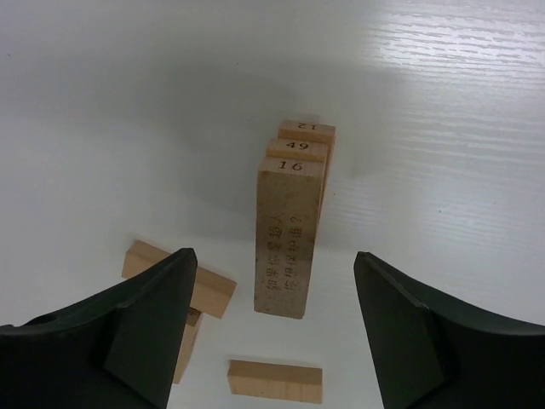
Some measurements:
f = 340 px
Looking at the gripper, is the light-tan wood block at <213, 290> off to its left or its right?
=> left
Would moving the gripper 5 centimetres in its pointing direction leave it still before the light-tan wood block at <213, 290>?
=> No
